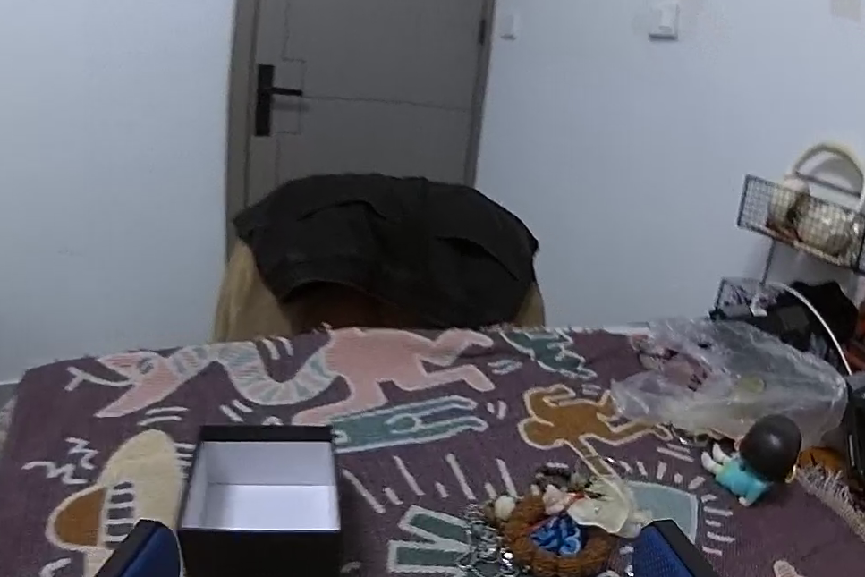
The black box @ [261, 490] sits 42.0 cm from the camera.
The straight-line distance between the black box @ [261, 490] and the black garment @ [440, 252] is 53.5 cm.
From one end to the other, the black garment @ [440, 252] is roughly 48.6 cm.
